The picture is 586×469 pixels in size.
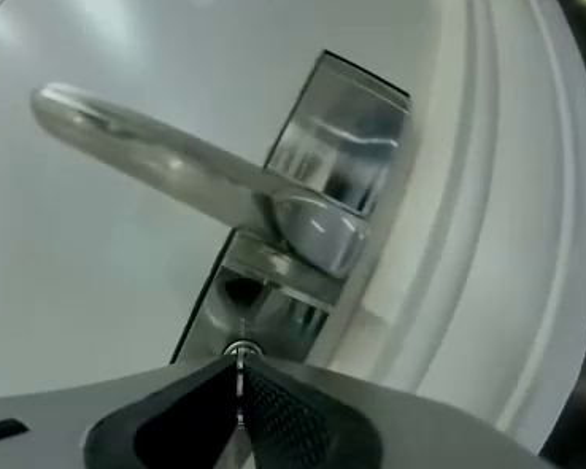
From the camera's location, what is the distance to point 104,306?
11.0cm

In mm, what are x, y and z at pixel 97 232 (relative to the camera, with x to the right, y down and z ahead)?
(-114, -1, 112)

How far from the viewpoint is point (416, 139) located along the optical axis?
0.492 ft

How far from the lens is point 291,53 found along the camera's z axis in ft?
0.465

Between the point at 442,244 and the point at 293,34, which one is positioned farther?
the point at 293,34

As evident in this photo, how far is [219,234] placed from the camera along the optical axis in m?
0.126

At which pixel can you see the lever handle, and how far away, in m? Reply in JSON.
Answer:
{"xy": [154, 159], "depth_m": 0.060}

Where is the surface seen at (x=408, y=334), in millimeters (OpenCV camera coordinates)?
(59, 49, 114)

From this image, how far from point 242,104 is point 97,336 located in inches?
6.65

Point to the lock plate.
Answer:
(289, 258)

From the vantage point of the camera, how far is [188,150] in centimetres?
6.1

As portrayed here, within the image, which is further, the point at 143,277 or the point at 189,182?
the point at 143,277

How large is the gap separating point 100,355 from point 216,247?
0.102m

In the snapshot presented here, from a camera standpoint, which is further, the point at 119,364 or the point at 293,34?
the point at 293,34

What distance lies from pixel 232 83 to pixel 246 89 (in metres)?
0.010

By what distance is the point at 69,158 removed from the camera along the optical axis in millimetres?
109

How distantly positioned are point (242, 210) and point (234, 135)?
0.277 feet

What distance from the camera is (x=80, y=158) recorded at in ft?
0.364

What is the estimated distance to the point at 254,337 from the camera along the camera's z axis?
4.61 inches
